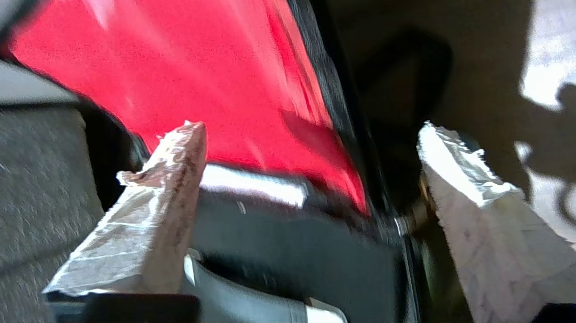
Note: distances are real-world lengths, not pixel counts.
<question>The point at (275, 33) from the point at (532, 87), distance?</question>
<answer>228 millimeters</answer>
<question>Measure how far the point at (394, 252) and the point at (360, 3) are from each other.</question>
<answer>219 millimeters</answer>
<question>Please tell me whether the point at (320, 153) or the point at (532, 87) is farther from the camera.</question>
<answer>the point at (532, 87)</answer>
